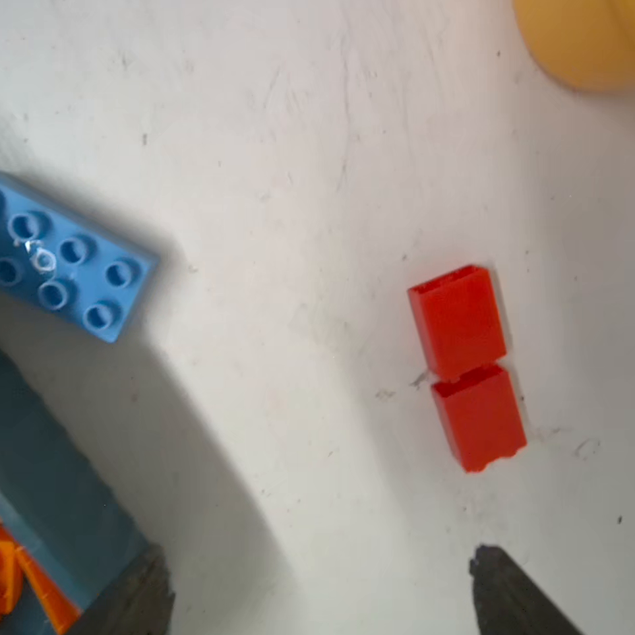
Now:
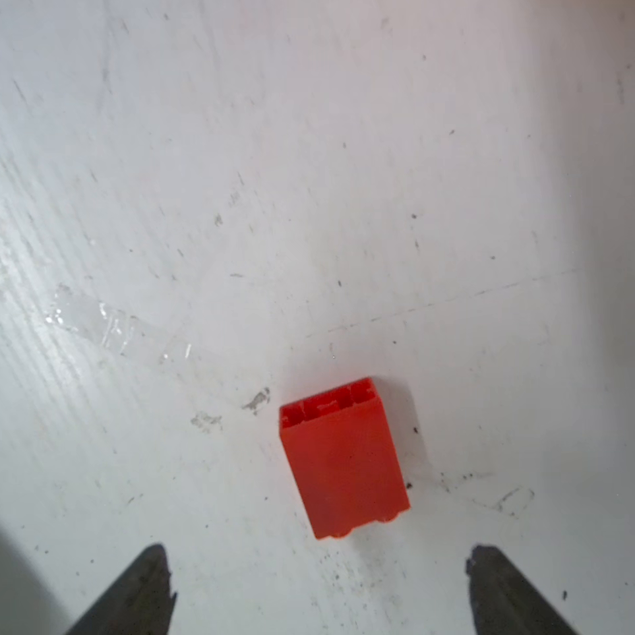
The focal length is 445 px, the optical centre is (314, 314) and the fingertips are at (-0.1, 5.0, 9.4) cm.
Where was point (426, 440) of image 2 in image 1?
[528, 405]
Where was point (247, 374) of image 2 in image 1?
[414, 361]
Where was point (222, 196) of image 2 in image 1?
[408, 242]
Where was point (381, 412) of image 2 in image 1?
[501, 386]
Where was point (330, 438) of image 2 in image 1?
[466, 405]
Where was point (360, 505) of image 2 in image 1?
[493, 448]
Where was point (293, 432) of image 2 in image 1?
[444, 401]
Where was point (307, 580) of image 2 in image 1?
[443, 511]
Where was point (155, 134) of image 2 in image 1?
[370, 204]
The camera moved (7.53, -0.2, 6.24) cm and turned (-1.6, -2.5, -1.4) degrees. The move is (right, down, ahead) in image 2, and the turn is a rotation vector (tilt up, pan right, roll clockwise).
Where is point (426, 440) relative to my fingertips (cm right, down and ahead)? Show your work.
In image 1: (528, 405)
Lens distortion: small
With the camera's turn undone = (528, 405) rotated by (1.6, 2.5, 1.4) degrees = (549, 400)
Disparity in x = 549 − 426 = 123 px
Pixels from centre = 549 − 314 = 235 px
Depth = (focal length × move right − pixels from centre × move ahead) ÷ disparity = (445 × 7.53 − 235 × 6.24) ÷ 123 = (3350.85 − 1466.4) ÷ 123 = 1884.45 ÷ 123 = 15.3 cm
Right of the camera ≈ 3.8 cm
Down from the camera ≈ 4.0 cm
Offset = (right, down, depth) − fingertips = (3.8, 4.0, 15.3) − (-0.1, 5.0, 9.4) = (3.9, -1.0, 5.9) cm
Between the fingers? no
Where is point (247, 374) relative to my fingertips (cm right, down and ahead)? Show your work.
In image 1: (414, 361)
Lens distortion: small
With the camera's turn undone = (414, 361) rotated by (1.6, 2.5, 1.4) degrees = (433, 352)
Disparity in x = 433 − 247 = 186 px
Pixels from centre = 433 − 314 = 119 px
Depth = (focal length × move right − pixels from centre × move ahead) ÷ disparity = (445 × 7.53 − 119 × 6.24) ÷ 186 = (3350.85 − 742.56) ÷ 186 = 2608.29 ÷ 186 = 14.0 cm
Right of the camera = (x − centre x) × depth ÷ focal length = (247 − 314) × 14.0 ÷ 445 = -2.1 cm
Down from the camera = (y − centre y) × depth ÷ focal length = (374 − 314) × 14.0 ÷ 445 = 1.9 cm
Offset = (right, down, depth) − fingertips = (-2.1, 1.9, 14.0) − (-0.1, 5.0, 9.4) = (-2.0, -3.1, 4.6) cm
Between the fingers? no
